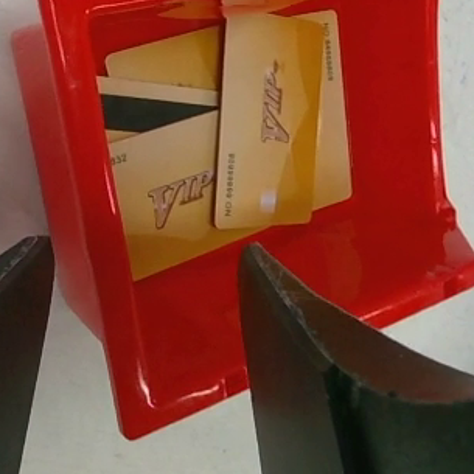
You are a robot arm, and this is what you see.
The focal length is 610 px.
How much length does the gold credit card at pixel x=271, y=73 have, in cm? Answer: Around 8.4 centimeters long.
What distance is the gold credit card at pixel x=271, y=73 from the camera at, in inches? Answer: Somewhere near 9.6 inches.
